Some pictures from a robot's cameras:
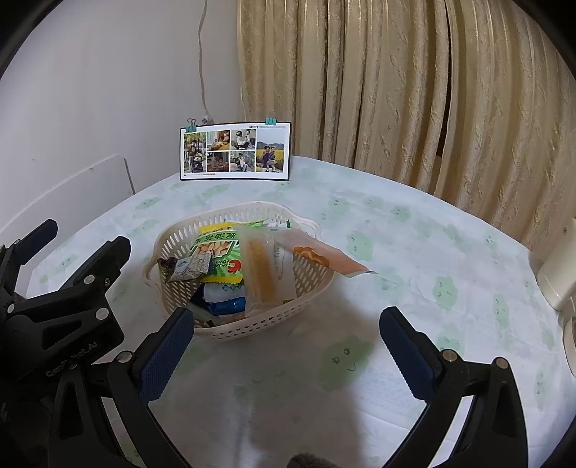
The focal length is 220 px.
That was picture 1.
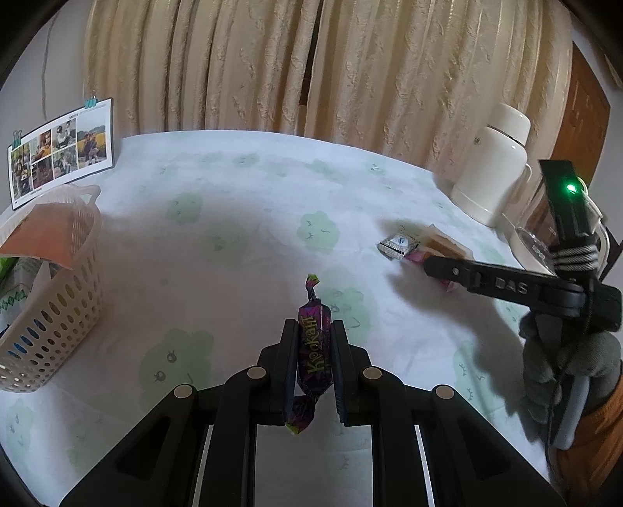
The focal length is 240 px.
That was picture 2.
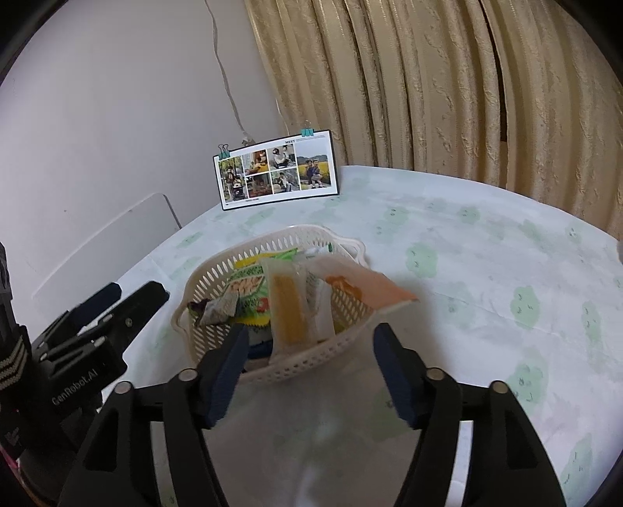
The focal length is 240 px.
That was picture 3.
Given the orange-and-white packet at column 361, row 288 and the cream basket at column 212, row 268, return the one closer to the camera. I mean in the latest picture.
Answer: the orange-and-white packet
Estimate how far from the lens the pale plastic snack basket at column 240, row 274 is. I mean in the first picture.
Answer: 18.0 centimeters
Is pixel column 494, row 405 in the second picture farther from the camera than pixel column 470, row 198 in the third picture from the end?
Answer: no
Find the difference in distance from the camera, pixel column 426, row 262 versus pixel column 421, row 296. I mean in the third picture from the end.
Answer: 5.1 centimeters
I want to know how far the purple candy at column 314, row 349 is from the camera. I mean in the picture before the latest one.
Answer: 10.5 centimeters
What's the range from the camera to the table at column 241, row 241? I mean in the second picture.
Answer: 21.5 centimeters
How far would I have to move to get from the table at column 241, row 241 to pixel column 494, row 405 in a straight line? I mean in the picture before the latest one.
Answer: 26.5 centimeters
